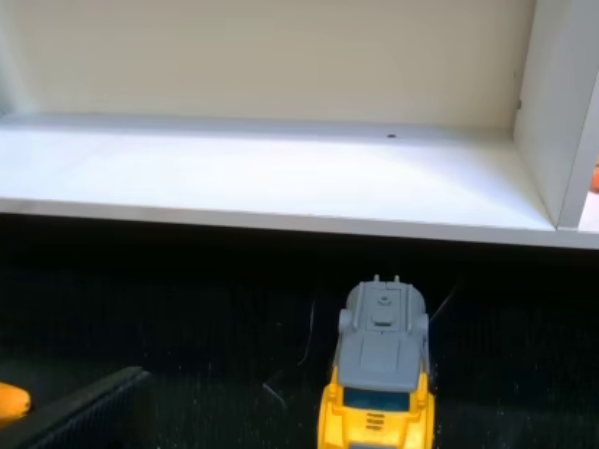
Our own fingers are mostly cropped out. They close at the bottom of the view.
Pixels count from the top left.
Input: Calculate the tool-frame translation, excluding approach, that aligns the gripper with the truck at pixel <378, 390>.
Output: 0.5 centimetres right and 7.6 centimetres down.
